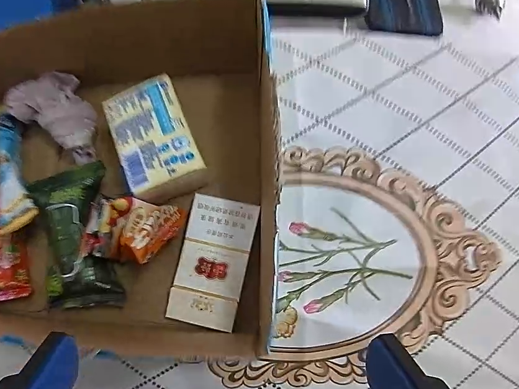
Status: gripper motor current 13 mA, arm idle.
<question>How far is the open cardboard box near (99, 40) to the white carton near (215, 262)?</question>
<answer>Approximately 21.4 centimeters.</answer>
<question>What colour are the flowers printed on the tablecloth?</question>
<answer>Pink</answer>
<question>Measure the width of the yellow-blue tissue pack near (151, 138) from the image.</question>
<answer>I'd estimate 6.0 centimeters.</answer>
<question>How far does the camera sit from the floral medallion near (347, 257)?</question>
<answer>The camera is 31.4 centimeters from the floral medallion near (347, 257).</answer>
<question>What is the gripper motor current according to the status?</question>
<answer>The gripper motor current is 13 mA.</answer>
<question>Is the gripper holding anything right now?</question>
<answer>No, nothing</answer>
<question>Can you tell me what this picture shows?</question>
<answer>An open cardboard box holding colourful packets, small boxes and a bunched greyish-purple item sits on a white tablecloth with a diamond pattern and a floral medallion.</answer>
